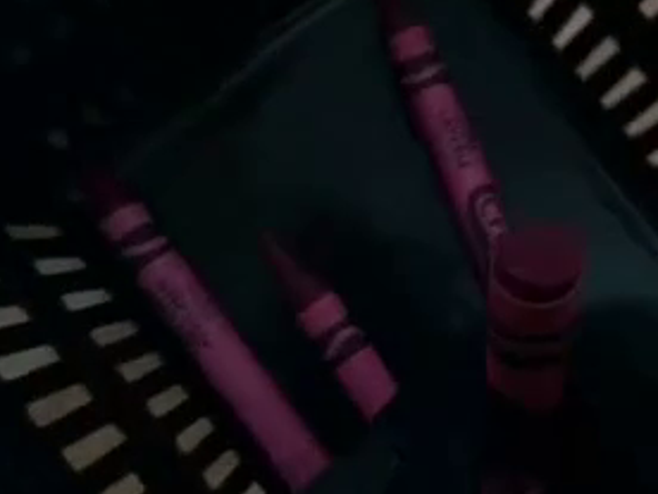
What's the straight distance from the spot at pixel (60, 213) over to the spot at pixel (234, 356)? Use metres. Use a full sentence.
The distance of the spot at pixel (60, 213) from the spot at pixel (234, 356) is about 0.038 m.
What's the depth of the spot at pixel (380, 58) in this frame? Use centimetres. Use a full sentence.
Relative to the camera, the spot at pixel (380, 58) sits at a depth of 14.2 cm.
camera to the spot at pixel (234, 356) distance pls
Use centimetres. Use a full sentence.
Relative to the camera, the spot at pixel (234, 356) sits at a depth of 13.5 cm.
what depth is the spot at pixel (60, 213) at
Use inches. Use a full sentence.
The depth of the spot at pixel (60, 213) is 5.4 in.
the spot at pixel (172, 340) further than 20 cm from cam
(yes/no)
No
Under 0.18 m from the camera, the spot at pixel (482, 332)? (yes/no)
Yes
